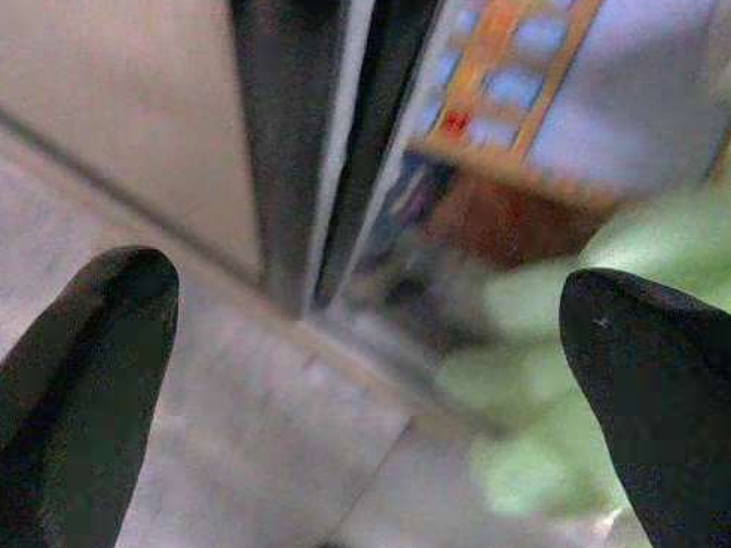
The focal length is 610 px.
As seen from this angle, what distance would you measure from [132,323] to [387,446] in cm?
58.8

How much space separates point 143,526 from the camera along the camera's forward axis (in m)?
0.632

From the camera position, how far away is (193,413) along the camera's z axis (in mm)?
641

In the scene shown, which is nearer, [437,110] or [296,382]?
[437,110]

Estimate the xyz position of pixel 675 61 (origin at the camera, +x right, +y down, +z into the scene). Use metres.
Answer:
(0.168, -0.116, 0.330)

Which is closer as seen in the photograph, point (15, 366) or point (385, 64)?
point (15, 366)

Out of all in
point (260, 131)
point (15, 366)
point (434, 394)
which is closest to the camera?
point (15, 366)

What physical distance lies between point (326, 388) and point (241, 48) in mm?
507

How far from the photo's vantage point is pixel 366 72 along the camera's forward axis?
18.7cm

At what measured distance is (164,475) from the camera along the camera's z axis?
62.4cm

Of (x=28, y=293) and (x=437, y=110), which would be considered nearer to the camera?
(x=437, y=110)

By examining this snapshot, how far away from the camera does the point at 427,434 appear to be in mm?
641

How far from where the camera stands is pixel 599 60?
1.132ft

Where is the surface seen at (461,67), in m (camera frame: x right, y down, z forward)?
(0.059, -0.128, 0.371)

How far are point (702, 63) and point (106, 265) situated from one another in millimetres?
342

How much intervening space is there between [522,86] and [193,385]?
18.25 inches

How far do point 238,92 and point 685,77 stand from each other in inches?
9.76

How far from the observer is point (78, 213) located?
65.9 centimetres

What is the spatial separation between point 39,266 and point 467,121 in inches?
20.77

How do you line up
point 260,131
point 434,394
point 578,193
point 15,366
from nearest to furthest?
point 15,366 < point 260,131 < point 578,193 < point 434,394

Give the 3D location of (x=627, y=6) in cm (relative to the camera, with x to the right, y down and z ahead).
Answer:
(15.0, -15.4, 34.7)

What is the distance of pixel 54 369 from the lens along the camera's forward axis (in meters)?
0.064

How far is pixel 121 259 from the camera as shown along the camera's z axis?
0.287 feet
